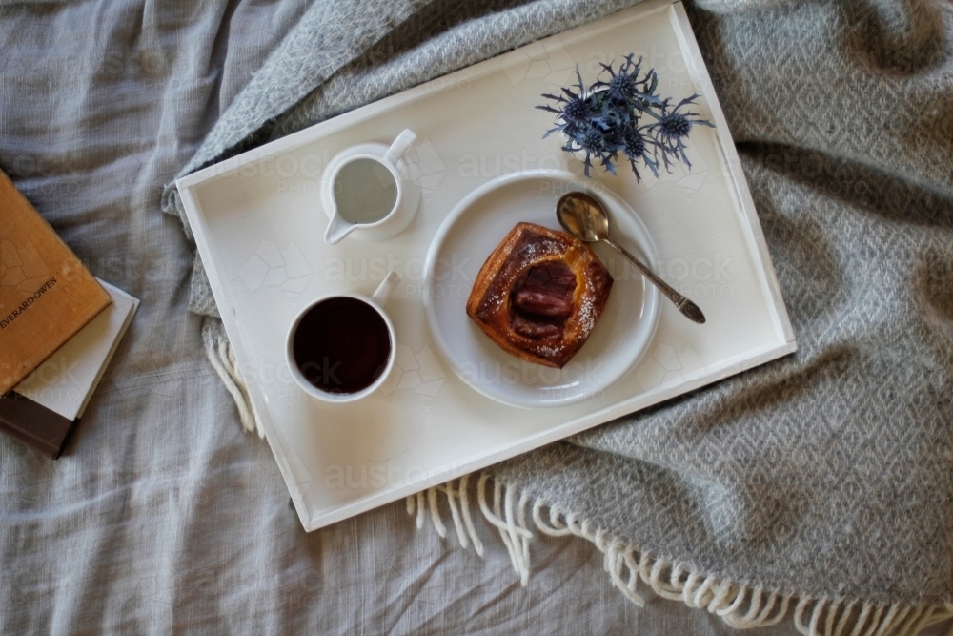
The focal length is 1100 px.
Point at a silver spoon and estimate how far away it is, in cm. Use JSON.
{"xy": [598, 230], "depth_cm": 81.2}
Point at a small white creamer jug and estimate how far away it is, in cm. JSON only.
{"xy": [370, 192], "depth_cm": 80.8}
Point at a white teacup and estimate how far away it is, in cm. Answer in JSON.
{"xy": [343, 344], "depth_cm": 80.0}
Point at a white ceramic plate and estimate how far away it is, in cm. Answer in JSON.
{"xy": [468, 261], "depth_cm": 83.1}
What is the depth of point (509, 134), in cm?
82.7
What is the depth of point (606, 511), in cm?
85.4
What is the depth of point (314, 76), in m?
0.828
